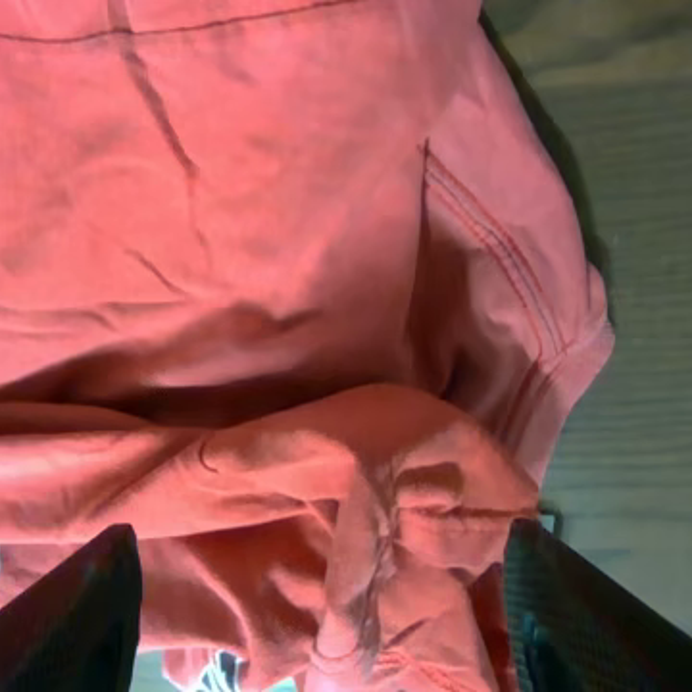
For this frame, decide whether the end effector is aligned with the red cloth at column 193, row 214 to within 33 millimeters. (Y/N) Answer: N
How far forward of the tool tip is the red cloth, along the tool axis, in mm? Answer: 147 millimeters or so.
